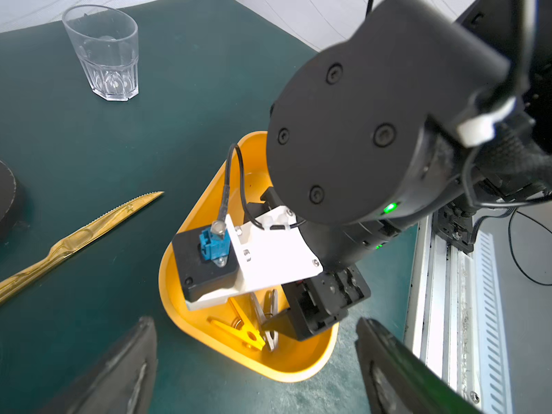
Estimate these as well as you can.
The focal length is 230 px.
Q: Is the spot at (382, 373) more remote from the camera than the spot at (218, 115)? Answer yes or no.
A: No.
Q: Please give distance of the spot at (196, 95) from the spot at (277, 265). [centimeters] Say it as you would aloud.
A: Thirty-five centimetres.
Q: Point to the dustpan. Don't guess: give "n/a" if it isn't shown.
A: n/a
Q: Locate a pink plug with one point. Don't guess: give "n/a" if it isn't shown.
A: n/a
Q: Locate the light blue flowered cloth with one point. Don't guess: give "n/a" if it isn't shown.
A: n/a
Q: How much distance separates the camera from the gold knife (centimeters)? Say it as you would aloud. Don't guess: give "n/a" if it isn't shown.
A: Twenty-one centimetres.
